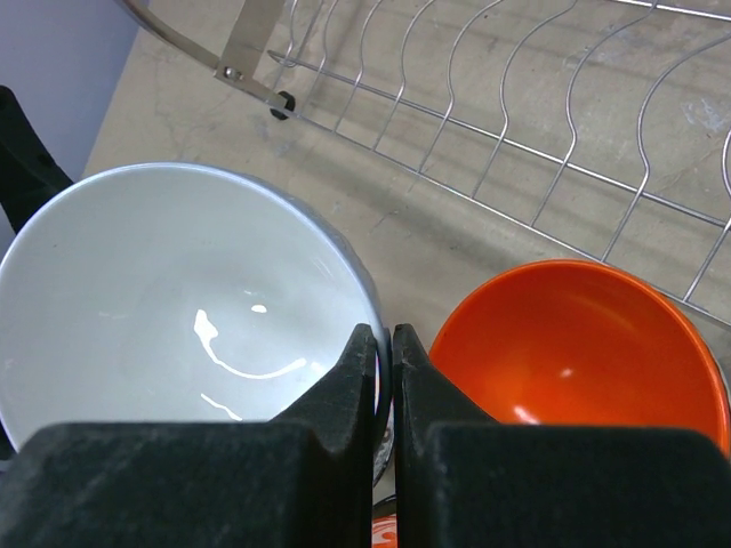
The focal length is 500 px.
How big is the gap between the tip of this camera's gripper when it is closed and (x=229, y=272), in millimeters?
54

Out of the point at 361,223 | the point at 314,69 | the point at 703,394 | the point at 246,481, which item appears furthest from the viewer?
the point at 314,69

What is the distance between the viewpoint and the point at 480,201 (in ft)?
1.02

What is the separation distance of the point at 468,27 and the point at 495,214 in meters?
0.14

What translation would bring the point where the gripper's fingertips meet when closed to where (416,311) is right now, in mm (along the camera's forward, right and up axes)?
(177, 28, -7)

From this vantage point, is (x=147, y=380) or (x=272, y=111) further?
(x=272, y=111)

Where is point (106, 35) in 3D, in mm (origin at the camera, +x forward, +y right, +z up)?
(624, -317, 292)

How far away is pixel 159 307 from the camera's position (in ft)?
0.55

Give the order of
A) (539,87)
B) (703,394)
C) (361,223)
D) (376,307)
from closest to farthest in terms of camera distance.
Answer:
(376,307) → (703,394) → (539,87) → (361,223)

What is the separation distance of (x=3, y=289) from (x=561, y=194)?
0.26m

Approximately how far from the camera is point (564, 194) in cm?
28.1

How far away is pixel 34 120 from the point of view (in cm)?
61.2

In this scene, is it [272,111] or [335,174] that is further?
[272,111]

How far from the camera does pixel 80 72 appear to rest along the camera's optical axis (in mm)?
623

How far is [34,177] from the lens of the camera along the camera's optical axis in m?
0.23

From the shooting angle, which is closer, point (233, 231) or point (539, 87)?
point (233, 231)

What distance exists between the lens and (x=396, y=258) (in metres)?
0.34

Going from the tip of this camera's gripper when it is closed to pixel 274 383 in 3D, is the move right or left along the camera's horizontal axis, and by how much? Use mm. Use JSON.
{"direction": "left", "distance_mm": 36}

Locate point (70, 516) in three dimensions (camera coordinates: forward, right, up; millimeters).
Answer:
(31, -18, -15)

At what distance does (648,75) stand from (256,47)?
10.52 inches

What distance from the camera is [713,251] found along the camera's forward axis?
21.2 cm

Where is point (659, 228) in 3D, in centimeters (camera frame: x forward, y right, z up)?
(24.9, 15.3, 2.4)

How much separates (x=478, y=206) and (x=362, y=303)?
0.20 meters

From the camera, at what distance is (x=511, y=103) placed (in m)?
0.31

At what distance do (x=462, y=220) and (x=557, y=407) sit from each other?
0.15 meters

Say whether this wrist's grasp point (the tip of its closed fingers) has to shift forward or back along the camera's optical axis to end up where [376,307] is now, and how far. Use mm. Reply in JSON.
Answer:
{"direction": "back", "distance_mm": 22}

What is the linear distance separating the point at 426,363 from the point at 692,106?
23.6 cm
